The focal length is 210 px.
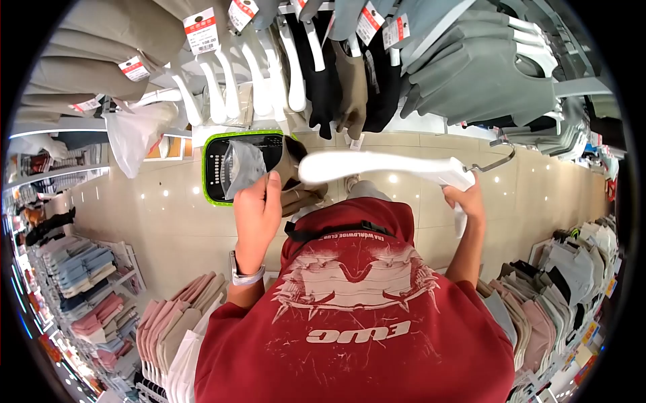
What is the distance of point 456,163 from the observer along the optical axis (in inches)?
10.24

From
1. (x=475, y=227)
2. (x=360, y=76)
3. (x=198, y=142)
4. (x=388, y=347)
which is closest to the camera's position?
(x=388, y=347)

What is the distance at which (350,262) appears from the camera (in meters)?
0.296

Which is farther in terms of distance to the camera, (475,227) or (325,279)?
(475,227)

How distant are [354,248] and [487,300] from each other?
1000 mm

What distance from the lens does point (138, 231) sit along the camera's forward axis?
1651 millimetres

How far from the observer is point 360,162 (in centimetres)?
29.9

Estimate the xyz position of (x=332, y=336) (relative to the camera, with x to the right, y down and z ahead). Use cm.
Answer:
(1.4, 14.7, 19.6)

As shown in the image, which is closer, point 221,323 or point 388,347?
point 388,347

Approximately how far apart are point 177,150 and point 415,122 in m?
1.716

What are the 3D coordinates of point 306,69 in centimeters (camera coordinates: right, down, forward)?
(-4.2, -42.6, 54.0)

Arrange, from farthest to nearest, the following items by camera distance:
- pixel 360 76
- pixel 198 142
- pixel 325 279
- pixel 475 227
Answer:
pixel 198 142, pixel 360 76, pixel 475 227, pixel 325 279

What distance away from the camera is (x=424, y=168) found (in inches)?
10.78

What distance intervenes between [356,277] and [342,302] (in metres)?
0.047

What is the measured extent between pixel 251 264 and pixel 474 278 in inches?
17.24

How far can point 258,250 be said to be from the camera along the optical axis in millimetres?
285

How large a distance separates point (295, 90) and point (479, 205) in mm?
534

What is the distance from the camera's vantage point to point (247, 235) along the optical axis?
0.904 feet

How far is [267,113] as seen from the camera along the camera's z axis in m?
0.561

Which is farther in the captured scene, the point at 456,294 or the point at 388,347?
the point at 456,294

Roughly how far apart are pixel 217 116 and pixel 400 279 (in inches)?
26.24

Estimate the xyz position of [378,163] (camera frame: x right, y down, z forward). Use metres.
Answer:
(0.087, -0.063, 0.295)

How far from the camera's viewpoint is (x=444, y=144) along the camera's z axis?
137.9 cm
